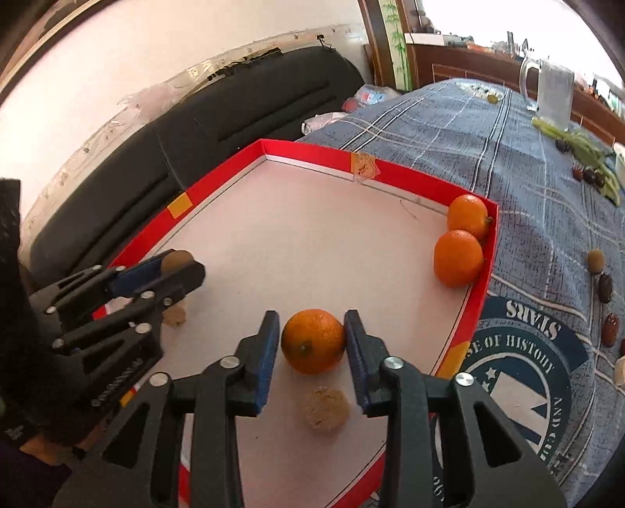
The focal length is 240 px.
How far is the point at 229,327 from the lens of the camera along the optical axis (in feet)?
0.479

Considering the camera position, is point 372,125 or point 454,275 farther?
point 372,125

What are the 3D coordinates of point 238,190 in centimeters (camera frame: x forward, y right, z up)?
(24.6, -7.8, 7.4)

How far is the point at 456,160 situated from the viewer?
0.211 metres

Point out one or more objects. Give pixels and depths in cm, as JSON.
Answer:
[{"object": "red tray", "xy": [484, 281], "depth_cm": 10.5}]

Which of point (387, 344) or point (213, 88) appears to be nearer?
point (387, 344)

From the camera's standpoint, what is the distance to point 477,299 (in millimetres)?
104

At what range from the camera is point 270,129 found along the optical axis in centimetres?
85.1

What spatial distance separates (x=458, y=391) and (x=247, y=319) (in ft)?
0.410

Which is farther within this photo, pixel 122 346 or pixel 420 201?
pixel 420 201

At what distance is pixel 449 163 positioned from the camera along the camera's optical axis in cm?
21.2

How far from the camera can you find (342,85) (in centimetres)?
94.1

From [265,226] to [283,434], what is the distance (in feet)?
0.517

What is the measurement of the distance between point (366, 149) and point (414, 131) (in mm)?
85

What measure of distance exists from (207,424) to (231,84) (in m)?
1.047

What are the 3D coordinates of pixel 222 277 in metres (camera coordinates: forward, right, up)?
(0.175, -0.067, -0.015)

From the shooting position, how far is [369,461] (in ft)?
0.275

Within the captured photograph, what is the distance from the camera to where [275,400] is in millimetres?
113
